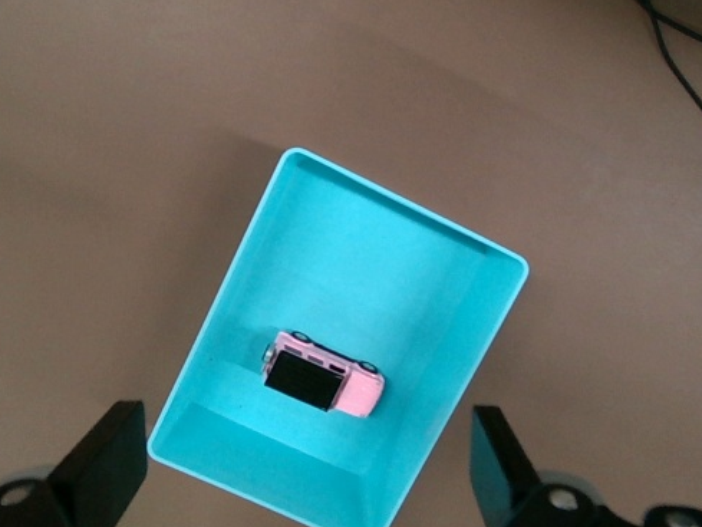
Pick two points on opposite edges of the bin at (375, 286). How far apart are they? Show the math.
Real size ≈ 31.3 cm
Opposite edges: (265, 508), (410, 203)
Size in the image = √((410 − 265)² + (508 − 203)²) = 338 px
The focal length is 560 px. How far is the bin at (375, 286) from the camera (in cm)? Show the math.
Depth = focal length × real size / size in the image = 560 × 31.3 / 338 = 51.9 cm
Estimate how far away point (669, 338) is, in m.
0.570
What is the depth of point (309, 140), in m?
0.537
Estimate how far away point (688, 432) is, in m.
0.584
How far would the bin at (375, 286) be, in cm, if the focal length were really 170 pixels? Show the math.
Depth = focal length × real size / size in the image = 170 × 31.3 / 338 = 15.7 cm
